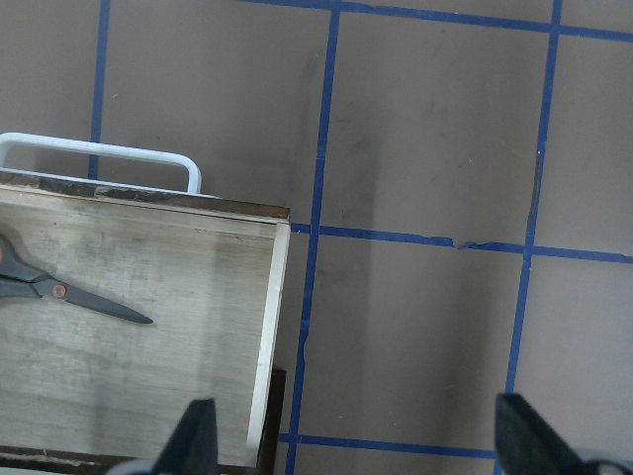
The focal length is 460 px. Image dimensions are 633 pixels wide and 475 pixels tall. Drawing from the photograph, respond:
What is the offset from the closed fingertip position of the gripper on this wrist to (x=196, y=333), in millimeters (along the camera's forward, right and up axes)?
(230, -115, -23)

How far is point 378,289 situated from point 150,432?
264 mm

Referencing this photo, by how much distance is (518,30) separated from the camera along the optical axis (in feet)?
1.60

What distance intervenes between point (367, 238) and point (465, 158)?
137 mm

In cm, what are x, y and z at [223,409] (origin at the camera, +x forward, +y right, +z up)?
(38.8, -8.0, -14.4)

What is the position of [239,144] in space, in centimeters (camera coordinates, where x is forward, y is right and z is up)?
(49.4, -8.4, 10.1)

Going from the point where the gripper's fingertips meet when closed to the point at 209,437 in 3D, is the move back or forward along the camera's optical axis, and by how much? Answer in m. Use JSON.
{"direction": "back", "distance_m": 0.024}

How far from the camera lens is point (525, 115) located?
0.49m

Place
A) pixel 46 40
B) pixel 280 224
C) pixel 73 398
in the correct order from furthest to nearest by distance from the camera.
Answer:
pixel 46 40, pixel 73 398, pixel 280 224

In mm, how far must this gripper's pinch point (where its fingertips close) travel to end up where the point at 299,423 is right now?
390

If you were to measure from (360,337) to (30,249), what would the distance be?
0.33 metres

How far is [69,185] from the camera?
0.34 m

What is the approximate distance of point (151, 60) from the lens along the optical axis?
0.48 meters

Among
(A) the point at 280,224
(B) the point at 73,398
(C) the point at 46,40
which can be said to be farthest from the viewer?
(C) the point at 46,40

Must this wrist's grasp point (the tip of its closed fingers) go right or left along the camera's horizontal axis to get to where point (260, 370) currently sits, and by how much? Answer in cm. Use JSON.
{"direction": "left", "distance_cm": 5.5}

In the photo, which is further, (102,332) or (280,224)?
(102,332)

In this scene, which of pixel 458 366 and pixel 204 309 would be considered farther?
pixel 458 366

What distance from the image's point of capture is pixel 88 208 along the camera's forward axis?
0.35 metres

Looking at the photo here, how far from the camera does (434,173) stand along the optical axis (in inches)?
19.64

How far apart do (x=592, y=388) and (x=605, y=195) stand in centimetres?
21.9

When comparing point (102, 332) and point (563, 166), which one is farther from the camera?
point (563, 166)

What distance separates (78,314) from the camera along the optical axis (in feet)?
1.27

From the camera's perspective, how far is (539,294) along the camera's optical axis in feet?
1.68

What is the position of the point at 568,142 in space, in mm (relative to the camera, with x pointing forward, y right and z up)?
(499, 272, 105)

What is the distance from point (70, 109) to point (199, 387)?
0.33 m

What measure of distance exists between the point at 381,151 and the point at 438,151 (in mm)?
62

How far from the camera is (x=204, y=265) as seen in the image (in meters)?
0.39
